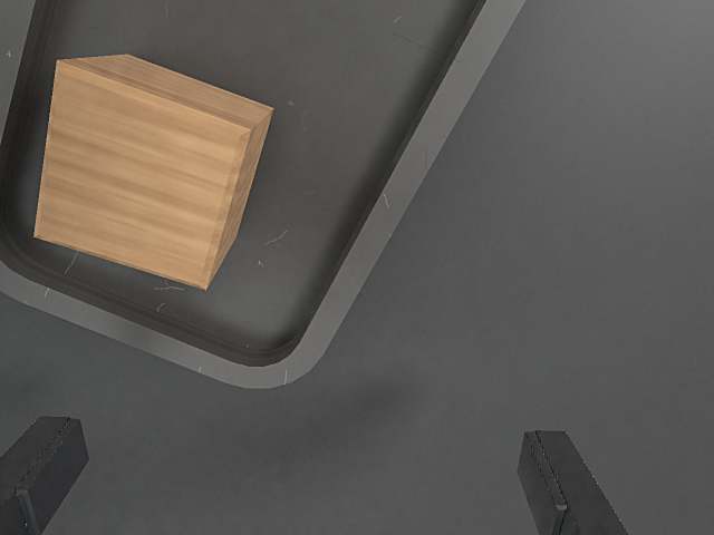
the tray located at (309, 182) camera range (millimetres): 118
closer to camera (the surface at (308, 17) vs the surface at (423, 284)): surface at (308, 17)
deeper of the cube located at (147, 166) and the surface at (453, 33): surface at (453, 33)
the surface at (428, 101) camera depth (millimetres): 106
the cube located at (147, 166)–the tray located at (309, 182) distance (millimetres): 40
